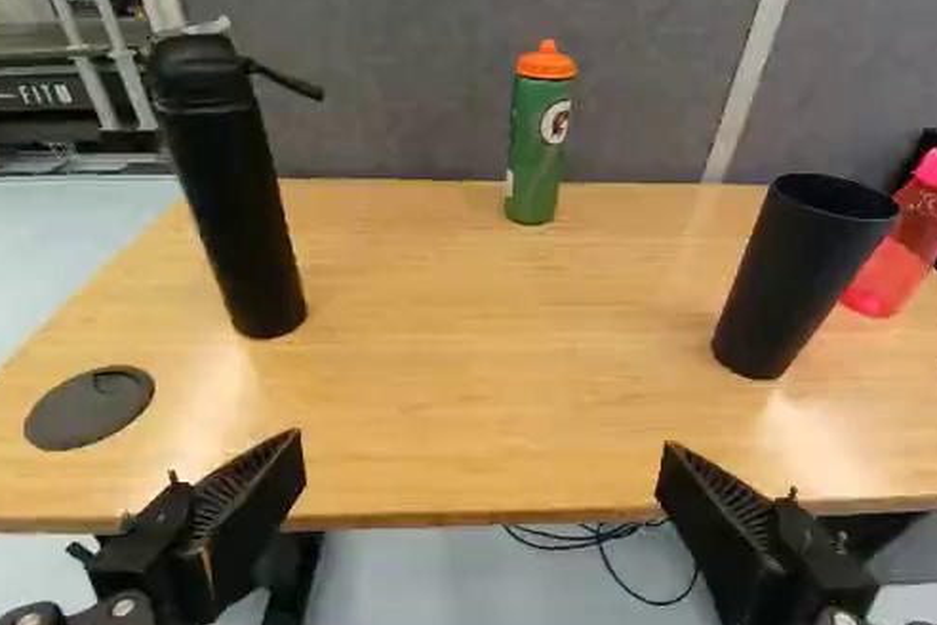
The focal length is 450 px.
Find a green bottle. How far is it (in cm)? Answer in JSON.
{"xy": [538, 136], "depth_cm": 57.3}
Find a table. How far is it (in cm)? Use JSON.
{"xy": [465, 345], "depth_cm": 44.4}
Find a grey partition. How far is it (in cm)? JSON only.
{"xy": [465, 21], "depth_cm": 64.9}
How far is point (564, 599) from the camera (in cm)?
93.5
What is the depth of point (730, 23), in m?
0.663
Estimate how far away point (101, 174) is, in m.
2.383
